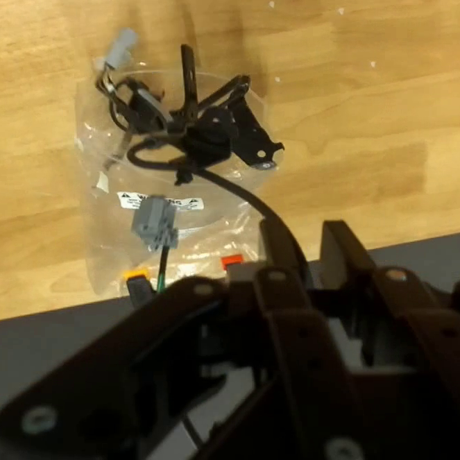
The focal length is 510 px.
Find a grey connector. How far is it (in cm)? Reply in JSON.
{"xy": [155, 230], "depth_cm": 61.5}
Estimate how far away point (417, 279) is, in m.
0.127
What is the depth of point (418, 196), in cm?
63.7
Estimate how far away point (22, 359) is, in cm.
111.3
